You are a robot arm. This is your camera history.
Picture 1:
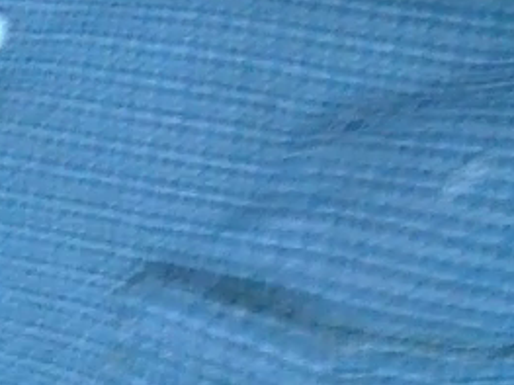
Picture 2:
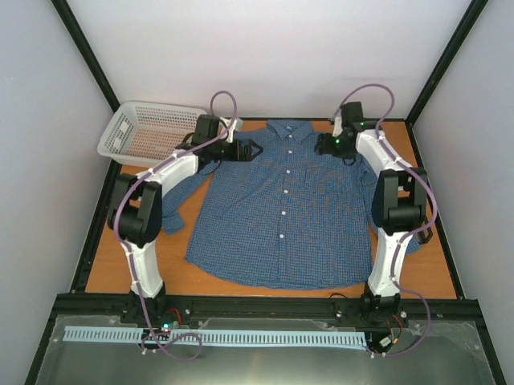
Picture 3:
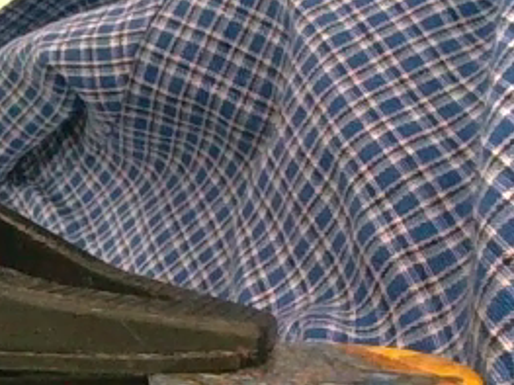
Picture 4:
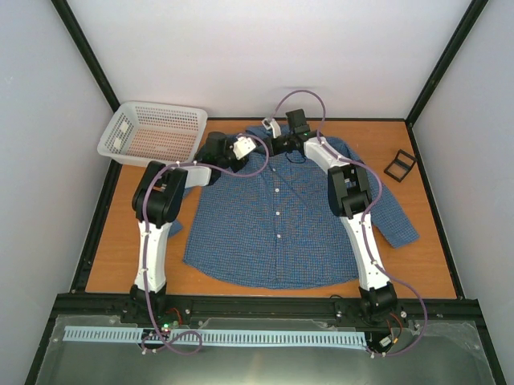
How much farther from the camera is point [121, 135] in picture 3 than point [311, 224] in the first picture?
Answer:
4.1 cm.
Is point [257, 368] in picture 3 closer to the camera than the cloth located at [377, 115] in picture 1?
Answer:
Yep.
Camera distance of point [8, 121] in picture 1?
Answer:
20.5 cm.
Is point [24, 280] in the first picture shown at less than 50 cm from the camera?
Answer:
Yep.
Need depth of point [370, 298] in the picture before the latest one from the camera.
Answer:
14.8 cm.
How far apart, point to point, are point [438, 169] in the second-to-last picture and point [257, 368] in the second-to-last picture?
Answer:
6.4 cm.
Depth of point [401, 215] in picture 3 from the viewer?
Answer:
14.8 cm.
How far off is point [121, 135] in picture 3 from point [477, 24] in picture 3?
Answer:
10.2 cm.
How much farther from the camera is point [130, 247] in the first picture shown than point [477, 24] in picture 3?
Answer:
3.6 cm.
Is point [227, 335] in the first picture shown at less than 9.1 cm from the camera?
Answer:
Nope.
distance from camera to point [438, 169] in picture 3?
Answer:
15.0 cm.
